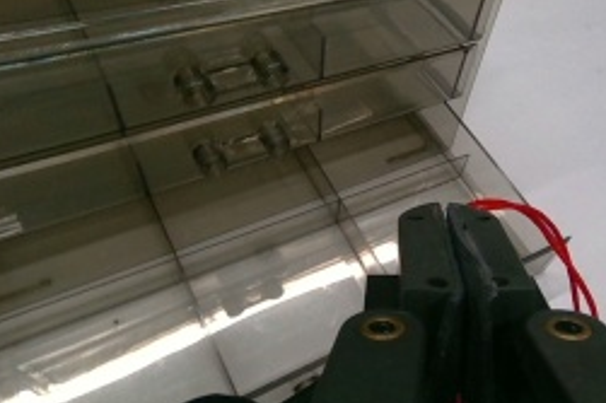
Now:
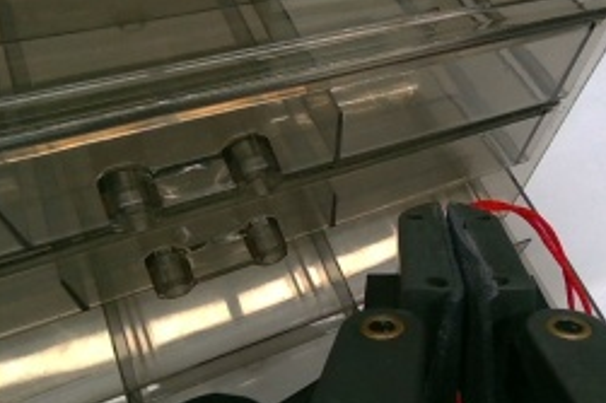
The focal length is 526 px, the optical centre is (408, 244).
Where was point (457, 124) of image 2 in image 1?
[402, 55]
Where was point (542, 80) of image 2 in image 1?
[458, 23]
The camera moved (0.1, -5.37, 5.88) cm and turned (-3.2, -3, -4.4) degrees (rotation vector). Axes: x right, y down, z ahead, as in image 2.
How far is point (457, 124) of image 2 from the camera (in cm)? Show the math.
Match in image 1: (402, 55)
Lens distortion: small
With the camera's turn undone = (402, 55) rotated by (3.2, 3, 4.4) degrees = (446, 22)
Parallax in y = 22 − 124 = -102 px
Pixels from centre = 22 − 244 = -222 px
Depth = (focal length × move down − pixels from centre × move ahead) ÷ parallax = (526 × (-5.37) − (-222) × 5.88) ÷ (-102) = (-2824.62 − (-1305.36)) ÷ (-102) = -1519.26 ÷ (-102) = 14.9 cm
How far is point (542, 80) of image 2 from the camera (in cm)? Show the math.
Match in image 1: (458, 23)
Lens distortion: small
With the camera's turn undone = (458, 23) rotated by (3.2, 3, 4.4) degrees = (506, -8)
Parallax in y = -8 − 80 = -88 px
Pixels from centre = -8 − 244 = -252 px
Depth = (focal length × move down − pixels from centre × move ahead) ÷ parallax = (526 × (-5.37) − (-252) × 5.88) ÷ (-88) = (-2824.62 − (-1481.76)) ÷ (-88) = -1342.86 ÷ (-88) = 15.3 cm
